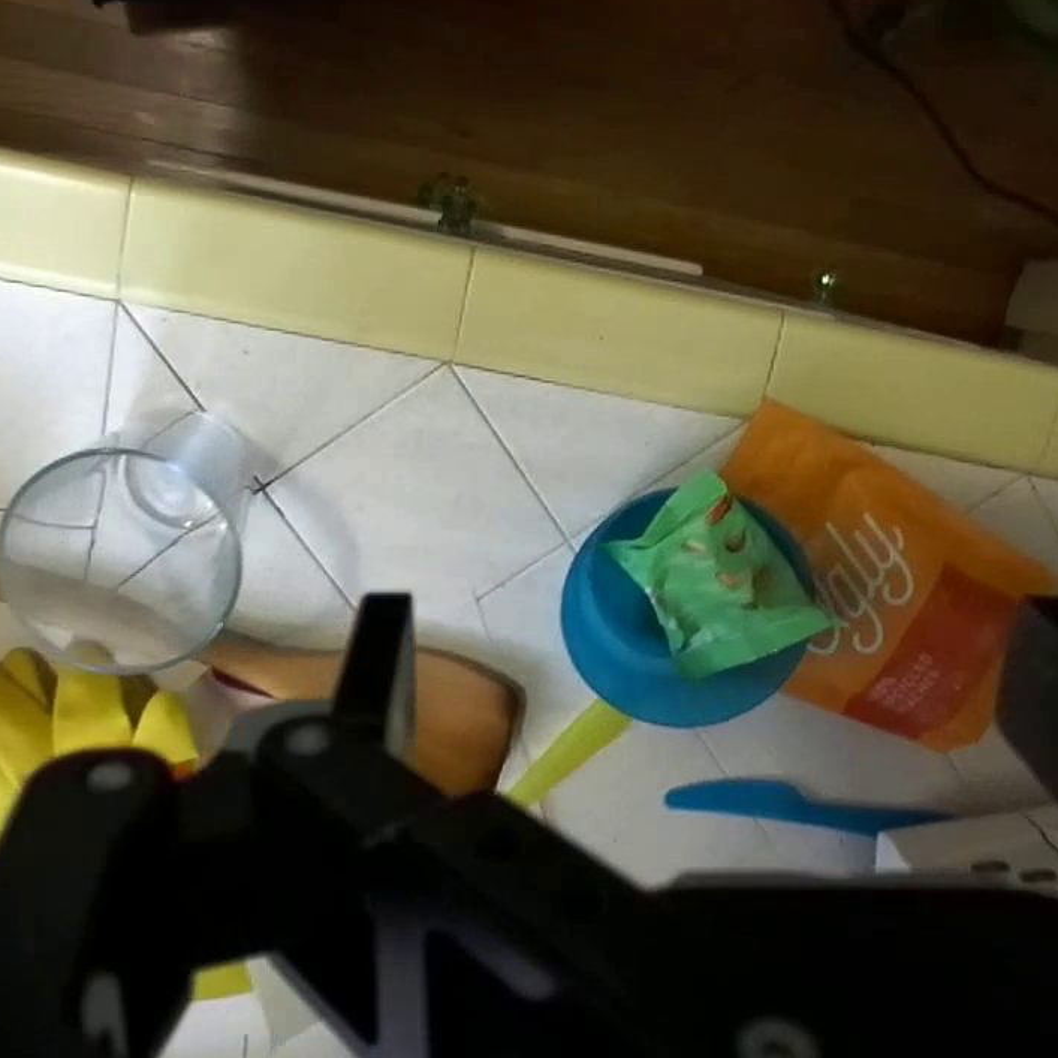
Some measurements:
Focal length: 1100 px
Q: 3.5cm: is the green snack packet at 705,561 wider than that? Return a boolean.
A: True
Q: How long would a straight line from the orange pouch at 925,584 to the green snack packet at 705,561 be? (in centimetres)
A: 12.4cm
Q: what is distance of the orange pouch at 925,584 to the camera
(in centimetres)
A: 54.5cm
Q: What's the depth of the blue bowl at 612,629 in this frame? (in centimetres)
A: 55.1cm
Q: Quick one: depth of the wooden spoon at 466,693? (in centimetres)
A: 55.8cm
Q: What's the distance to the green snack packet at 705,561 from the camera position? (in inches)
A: 19.9in
